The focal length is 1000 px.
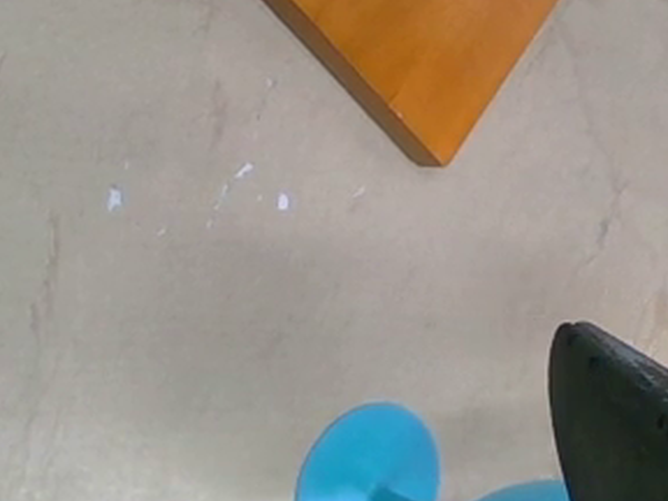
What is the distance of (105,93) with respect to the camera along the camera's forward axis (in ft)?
1.16

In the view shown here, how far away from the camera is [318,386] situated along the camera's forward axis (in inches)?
16.52

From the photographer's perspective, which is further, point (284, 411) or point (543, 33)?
point (543, 33)

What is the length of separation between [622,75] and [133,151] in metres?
0.27

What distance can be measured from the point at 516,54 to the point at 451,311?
0.388 ft

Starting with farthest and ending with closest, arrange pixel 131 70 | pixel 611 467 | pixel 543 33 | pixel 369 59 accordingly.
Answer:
1. pixel 543 33
2. pixel 369 59
3. pixel 131 70
4. pixel 611 467

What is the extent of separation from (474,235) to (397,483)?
4.54 inches

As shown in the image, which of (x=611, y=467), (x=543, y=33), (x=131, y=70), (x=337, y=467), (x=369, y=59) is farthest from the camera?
(x=543, y=33)

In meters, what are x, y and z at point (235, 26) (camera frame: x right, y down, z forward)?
(-0.038, -0.087, 0.380)

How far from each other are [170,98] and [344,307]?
0.12 m

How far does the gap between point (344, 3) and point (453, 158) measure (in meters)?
0.10

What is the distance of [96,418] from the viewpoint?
367mm

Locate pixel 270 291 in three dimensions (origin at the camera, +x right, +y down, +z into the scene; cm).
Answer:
(-2.6, 1.6, 40.1)

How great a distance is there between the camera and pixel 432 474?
45.6 centimetres

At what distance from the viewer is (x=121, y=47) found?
35.6cm

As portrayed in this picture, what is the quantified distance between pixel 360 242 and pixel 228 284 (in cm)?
6.4

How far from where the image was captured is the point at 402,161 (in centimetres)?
43.1

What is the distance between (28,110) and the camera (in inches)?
13.38

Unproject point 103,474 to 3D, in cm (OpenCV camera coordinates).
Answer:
(-8.5, 8.2, 37.1)

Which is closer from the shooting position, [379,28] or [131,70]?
[131,70]

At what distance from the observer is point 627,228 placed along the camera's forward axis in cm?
51.6

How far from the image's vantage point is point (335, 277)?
0.42m

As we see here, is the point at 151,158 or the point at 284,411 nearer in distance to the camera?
the point at 151,158
